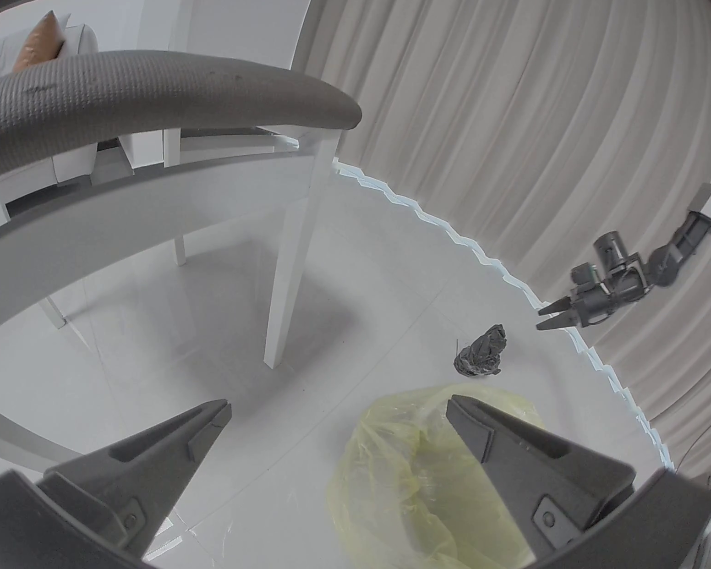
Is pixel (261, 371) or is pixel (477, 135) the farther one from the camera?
pixel (477, 135)
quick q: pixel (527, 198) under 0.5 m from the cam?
no
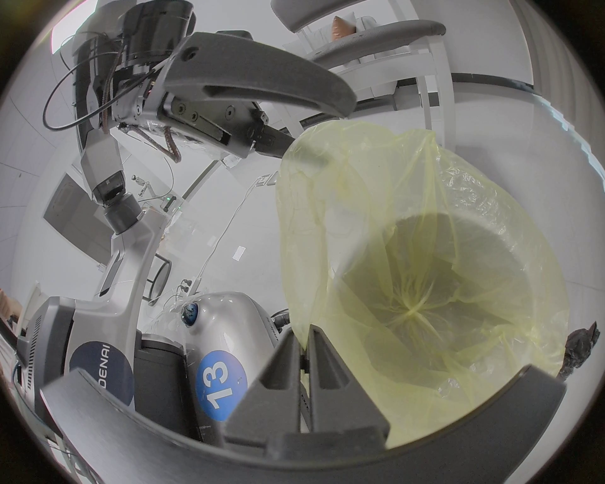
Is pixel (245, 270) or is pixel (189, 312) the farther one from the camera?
pixel (245, 270)
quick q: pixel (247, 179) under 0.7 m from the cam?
no
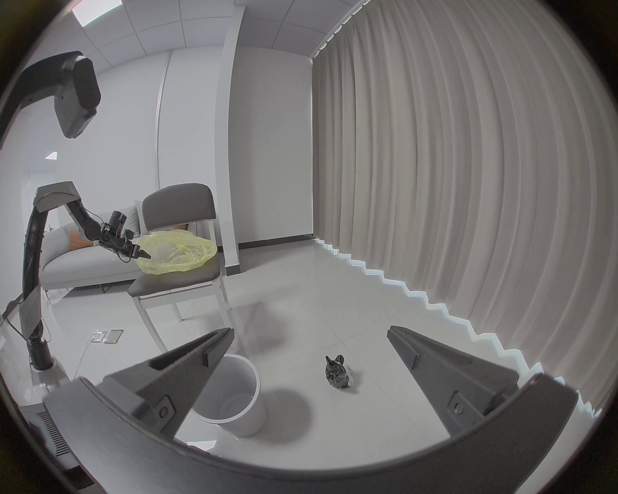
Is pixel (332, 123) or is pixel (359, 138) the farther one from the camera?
pixel (332, 123)
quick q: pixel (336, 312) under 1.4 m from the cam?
yes
